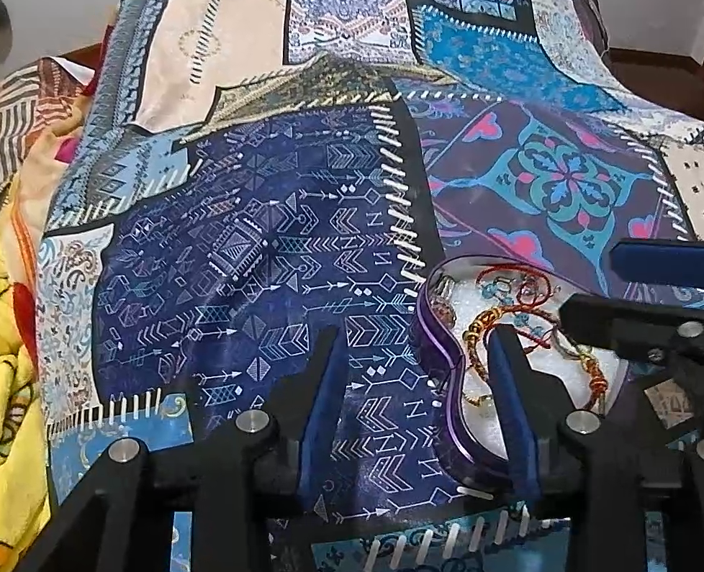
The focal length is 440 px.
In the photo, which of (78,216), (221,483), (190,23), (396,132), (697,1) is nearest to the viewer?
(221,483)

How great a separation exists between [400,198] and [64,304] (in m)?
0.239

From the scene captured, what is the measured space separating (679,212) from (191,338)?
32.7cm

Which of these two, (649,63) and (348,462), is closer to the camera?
(348,462)

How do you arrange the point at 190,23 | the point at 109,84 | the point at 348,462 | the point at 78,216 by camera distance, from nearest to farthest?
the point at 348,462, the point at 78,216, the point at 109,84, the point at 190,23

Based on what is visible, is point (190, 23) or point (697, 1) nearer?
point (190, 23)

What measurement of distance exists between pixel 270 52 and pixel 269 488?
20.44 inches

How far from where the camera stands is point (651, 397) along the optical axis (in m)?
0.186

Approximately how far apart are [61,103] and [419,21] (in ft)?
2.228

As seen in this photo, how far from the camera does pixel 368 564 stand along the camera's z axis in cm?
14.8

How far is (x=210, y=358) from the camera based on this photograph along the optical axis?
202 millimetres

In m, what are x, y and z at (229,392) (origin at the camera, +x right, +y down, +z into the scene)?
(-0.057, 0.050, 0.196)

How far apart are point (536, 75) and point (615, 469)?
1.942ft

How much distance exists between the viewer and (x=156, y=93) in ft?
1.303

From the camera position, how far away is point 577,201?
24.5cm

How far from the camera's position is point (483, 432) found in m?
0.155

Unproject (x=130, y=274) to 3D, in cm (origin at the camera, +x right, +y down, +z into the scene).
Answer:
(-13.4, -0.3, 24.4)

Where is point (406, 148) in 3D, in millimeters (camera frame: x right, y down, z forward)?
(32, -83, 258)

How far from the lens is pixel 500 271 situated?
19.9 cm

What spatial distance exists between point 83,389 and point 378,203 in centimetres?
21.3

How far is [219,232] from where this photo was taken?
229 mm

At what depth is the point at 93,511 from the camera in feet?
0.199

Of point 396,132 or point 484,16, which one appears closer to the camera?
point 396,132
